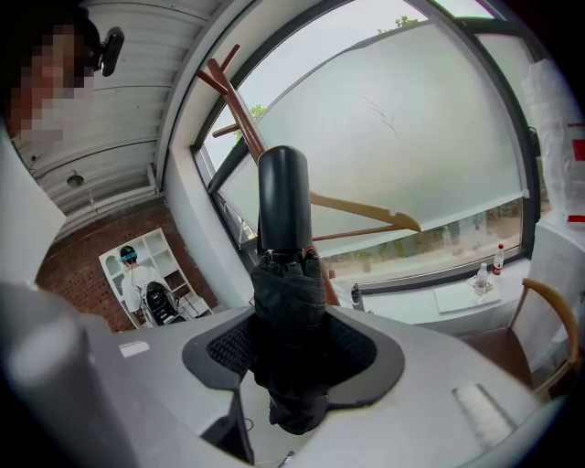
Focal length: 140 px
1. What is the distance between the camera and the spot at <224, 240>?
152.3 centimetres.
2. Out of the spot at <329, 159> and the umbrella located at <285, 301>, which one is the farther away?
The spot at <329, 159>.
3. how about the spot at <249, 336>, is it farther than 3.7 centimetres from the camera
Yep.
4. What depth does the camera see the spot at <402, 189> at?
65.1 centimetres.
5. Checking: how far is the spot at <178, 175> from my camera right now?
127.3 centimetres.
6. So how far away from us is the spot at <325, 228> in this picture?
101.3 centimetres.
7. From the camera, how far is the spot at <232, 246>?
158.9 centimetres.
